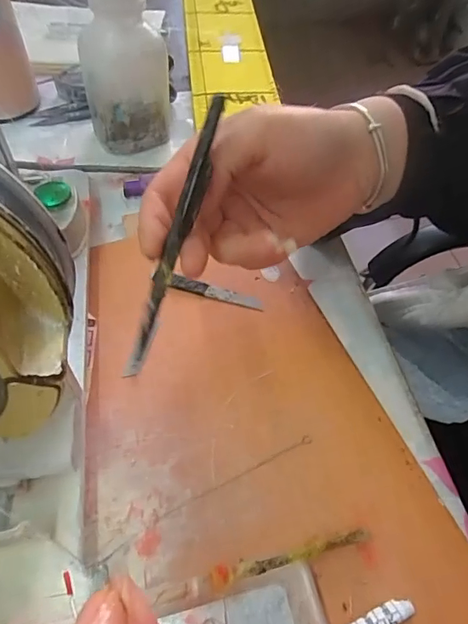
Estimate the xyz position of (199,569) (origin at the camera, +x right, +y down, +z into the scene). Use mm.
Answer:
(-16, 120, 224)

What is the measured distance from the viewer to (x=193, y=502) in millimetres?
242

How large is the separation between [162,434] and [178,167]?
0.143 m

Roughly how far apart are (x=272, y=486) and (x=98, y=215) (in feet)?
0.776

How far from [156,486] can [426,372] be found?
0.254 m

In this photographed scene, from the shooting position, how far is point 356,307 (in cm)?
31.8

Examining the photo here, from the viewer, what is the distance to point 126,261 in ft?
1.108

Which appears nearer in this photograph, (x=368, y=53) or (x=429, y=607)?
(x=429, y=607)

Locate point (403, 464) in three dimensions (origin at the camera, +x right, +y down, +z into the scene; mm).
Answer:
(90, 81, 255)

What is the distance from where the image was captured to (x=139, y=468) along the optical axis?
0.831 ft

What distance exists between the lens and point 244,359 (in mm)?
293

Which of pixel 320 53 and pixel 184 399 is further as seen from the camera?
pixel 320 53

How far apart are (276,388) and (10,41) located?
1.195 feet

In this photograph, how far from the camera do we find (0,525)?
0.697ft

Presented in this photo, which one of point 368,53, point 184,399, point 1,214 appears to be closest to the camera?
point 1,214

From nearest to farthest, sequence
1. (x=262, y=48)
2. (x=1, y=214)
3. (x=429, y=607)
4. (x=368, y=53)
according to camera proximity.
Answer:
(x=1, y=214) < (x=429, y=607) < (x=262, y=48) < (x=368, y=53)

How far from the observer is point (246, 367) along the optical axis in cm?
28.9

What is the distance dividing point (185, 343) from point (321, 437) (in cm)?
9.8

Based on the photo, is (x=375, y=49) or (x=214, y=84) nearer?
(x=214, y=84)

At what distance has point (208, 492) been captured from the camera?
0.246 metres

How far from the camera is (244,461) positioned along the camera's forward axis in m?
0.256

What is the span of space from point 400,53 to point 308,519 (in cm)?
220.3

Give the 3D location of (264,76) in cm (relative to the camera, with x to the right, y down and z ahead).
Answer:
(3.0, -23.5, 47.8)
